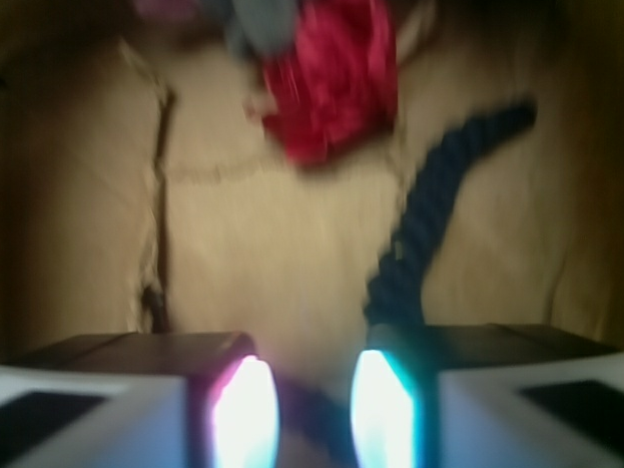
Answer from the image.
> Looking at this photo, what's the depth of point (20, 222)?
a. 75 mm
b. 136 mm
b
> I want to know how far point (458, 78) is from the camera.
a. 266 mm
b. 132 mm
b
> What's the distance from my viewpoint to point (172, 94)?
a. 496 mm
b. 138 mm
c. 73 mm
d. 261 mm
b
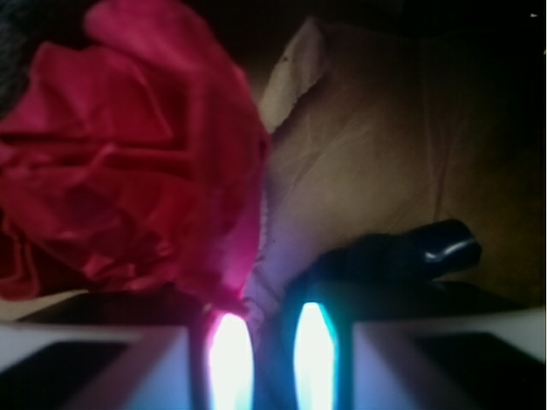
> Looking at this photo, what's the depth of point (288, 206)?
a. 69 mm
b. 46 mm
a
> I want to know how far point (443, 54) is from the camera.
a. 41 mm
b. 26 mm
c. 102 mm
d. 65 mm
d
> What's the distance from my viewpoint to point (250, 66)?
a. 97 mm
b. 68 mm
b
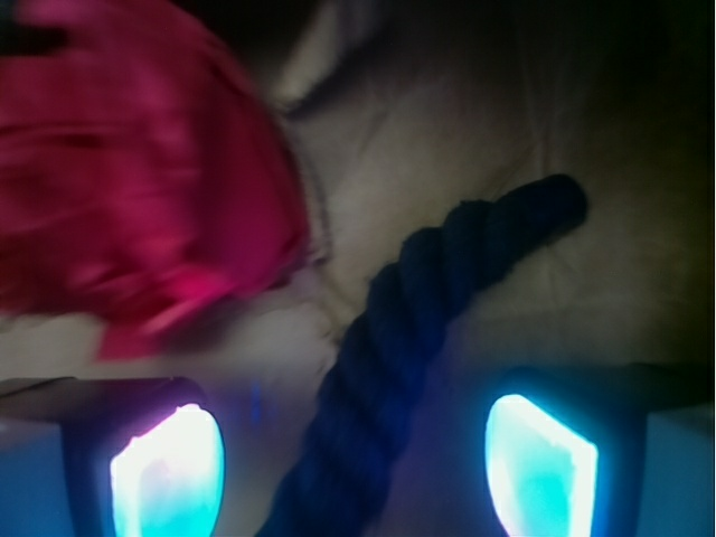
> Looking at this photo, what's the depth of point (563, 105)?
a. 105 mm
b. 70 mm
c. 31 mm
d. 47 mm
b
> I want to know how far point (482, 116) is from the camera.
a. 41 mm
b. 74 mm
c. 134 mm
b
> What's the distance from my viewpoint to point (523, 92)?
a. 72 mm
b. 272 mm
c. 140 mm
a
